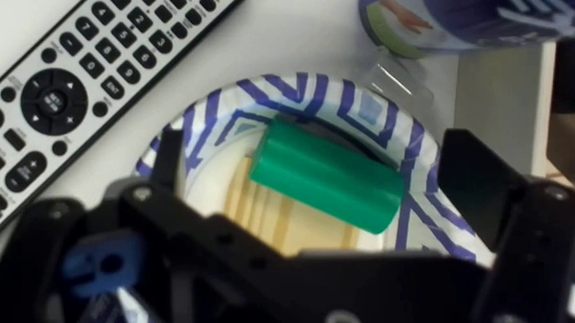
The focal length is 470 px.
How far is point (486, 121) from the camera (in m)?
0.205
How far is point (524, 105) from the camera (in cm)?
18.1
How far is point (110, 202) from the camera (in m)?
0.118
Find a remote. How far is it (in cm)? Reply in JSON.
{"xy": [116, 44], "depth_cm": 21.2}
